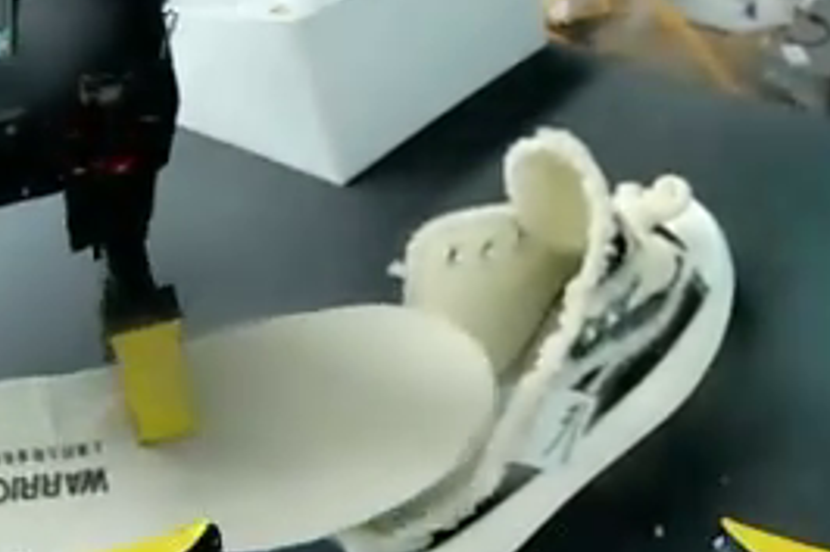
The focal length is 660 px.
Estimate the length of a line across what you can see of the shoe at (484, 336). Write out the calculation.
True span ≈ 13.3 cm
Edges: (407, 248), (603, 470)
Span in the image = √((603 − 407)² + (470 − 248)²) = 296 px
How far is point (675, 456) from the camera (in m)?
0.300
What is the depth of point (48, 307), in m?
0.453
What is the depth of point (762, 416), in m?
0.308
